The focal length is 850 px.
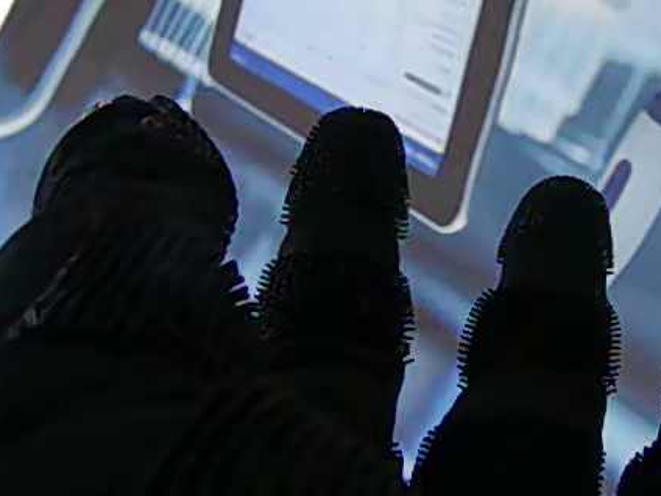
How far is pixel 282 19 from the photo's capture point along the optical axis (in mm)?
881

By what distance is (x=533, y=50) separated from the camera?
669mm

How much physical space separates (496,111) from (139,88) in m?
0.481

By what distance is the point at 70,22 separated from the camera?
3.571 ft

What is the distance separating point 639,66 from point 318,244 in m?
0.550

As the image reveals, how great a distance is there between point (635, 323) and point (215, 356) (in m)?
0.557

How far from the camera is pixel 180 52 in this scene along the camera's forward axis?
3.198 ft

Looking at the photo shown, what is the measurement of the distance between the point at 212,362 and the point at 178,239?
0.012 metres

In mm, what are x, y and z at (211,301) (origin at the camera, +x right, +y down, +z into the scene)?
(-9, 4, 71)

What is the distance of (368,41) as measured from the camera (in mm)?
796

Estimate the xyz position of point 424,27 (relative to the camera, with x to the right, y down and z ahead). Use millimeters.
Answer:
(86, -200, 755)

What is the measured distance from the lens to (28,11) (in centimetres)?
112.2

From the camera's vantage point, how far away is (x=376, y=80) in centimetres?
78.2

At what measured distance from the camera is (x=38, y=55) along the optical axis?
1.106 meters

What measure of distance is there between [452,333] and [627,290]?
0.496ft

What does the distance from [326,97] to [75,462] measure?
77.7 centimetres

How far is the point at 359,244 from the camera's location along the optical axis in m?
0.121

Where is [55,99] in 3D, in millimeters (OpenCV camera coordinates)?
(-322, -183, 1081)
